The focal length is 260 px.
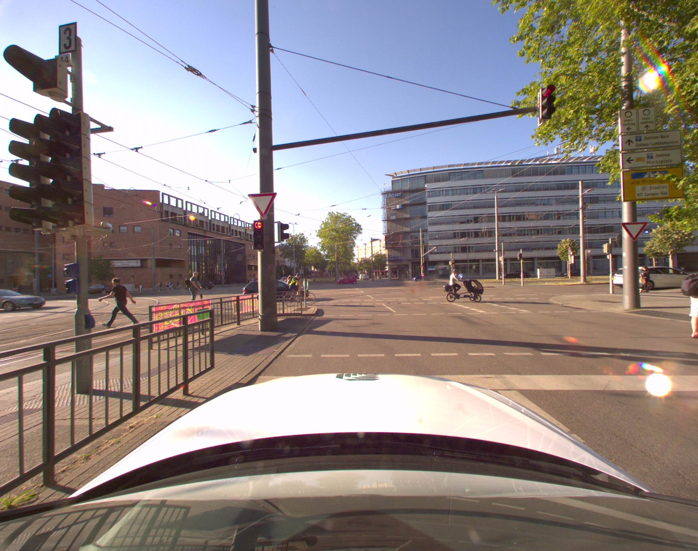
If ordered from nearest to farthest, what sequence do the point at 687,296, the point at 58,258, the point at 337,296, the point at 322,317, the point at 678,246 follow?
the point at 687,296 < the point at 322,317 < the point at 337,296 < the point at 678,246 < the point at 58,258

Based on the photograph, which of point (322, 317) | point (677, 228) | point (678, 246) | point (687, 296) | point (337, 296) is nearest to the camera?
point (687, 296)

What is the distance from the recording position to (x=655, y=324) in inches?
295

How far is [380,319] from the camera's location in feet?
29.8

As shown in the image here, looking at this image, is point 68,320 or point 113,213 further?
point 113,213

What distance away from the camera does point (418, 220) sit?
62.3 m

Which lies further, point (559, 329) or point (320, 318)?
point (320, 318)

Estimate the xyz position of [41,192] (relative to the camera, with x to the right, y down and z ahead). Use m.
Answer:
(-3.86, -1.00, 3.23)

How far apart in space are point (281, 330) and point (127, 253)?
62534mm

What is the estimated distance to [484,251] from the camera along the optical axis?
58189 millimetres

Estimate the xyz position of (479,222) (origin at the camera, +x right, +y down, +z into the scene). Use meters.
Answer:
(28.13, -11.44, 58.54)

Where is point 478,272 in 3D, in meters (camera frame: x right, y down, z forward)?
(28.34, -0.22, 59.33)

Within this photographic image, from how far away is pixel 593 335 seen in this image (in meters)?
6.32

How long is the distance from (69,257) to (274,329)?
73939mm

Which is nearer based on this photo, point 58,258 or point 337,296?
point 337,296

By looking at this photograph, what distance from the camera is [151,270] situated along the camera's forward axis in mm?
53044

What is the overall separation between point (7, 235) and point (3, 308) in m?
54.7

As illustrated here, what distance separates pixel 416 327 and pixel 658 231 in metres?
35.5

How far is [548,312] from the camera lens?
10065mm

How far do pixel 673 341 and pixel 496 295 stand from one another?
39.4ft

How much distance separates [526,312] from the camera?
33.3 ft

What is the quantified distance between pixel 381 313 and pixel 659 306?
1095cm

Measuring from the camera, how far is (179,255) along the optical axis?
192 feet
